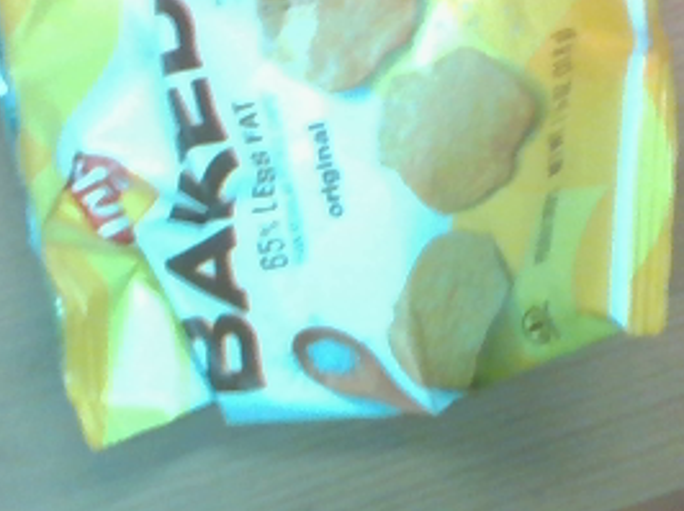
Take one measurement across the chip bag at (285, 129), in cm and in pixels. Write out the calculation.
Real span ~ 14.0 cm
Opposite edges: (25, 182), (665, 52)
Span in pixels = sqrt((665 - 25)**2 + (182 - 52)**2) = 653 px
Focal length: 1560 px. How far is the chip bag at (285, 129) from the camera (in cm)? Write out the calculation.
Depth = focal length * real span / span in pixels = 1560 * 14.0 / 653 = 33.4 cm
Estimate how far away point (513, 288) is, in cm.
33.4
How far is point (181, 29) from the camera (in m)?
0.363
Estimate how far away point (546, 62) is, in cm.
34.5
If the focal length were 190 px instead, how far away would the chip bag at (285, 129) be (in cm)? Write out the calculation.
Depth = focal length * real span / span in pixels = 190 * 14.0 / 653 = 4.1 cm
